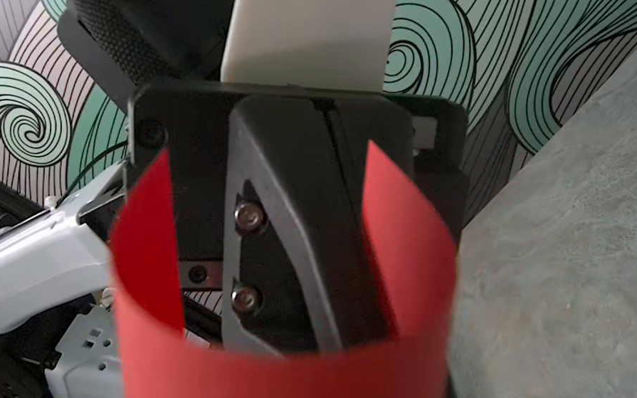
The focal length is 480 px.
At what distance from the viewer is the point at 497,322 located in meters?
0.477

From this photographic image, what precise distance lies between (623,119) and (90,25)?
47.3 cm

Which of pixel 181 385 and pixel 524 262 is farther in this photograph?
pixel 524 262

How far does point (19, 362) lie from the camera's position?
1.173ft

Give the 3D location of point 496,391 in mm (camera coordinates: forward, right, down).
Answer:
(435, 152, 153)

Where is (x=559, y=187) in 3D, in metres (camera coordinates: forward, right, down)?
(0.499, 0.242, -0.013)

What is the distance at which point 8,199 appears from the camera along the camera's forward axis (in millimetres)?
706

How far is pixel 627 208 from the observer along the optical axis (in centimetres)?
41.3

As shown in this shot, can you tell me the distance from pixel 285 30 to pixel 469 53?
1.659 feet

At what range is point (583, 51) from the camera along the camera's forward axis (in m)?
0.571

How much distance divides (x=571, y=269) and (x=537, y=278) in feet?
0.118

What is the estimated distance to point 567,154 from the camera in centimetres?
51.4

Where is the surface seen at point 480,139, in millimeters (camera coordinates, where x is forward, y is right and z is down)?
(629, 207, -74)

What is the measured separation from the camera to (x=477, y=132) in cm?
62.4

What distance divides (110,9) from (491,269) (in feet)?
1.487

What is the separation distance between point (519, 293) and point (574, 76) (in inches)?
10.83

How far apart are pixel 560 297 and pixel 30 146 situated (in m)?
0.688

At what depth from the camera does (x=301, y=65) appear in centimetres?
13.2

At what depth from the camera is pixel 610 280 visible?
39.4cm
